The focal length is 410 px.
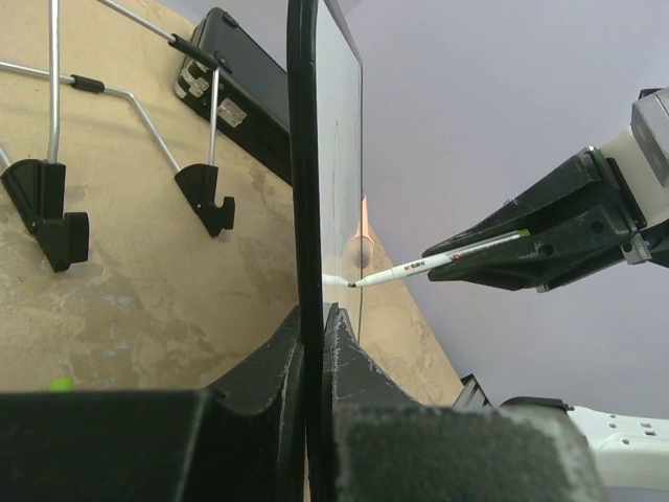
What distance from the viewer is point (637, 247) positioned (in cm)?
24.1

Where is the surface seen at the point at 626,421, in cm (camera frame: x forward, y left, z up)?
(39.7, -28.1, -16.5)

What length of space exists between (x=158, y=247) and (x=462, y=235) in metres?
0.239

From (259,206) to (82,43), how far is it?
0.237 metres

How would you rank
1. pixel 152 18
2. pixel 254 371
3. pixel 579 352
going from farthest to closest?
pixel 579 352, pixel 152 18, pixel 254 371

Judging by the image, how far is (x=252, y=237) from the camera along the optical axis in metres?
0.442

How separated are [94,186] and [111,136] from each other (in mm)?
69

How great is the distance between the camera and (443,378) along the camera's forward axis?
25.60 inches

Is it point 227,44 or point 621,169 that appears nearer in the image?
point 621,169

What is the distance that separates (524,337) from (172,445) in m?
0.742

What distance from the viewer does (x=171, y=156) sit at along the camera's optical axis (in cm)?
39.9

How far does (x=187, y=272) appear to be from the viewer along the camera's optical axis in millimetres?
340

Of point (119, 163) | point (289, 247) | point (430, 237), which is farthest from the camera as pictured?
point (430, 237)

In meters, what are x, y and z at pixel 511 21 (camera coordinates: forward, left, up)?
(0.679, -0.287, 0.393)

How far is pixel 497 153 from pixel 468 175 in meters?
0.059

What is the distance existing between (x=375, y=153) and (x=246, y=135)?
13.51 inches

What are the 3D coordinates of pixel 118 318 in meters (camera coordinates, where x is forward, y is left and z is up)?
(0.268, 0.148, -0.042)

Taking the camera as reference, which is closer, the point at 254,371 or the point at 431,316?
the point at 254,371

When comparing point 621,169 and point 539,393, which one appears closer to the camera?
point 621,169

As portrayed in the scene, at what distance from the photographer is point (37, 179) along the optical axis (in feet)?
0.800

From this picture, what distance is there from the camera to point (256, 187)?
51.2 cm

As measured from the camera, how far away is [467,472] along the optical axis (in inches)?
1.49

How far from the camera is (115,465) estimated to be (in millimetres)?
38
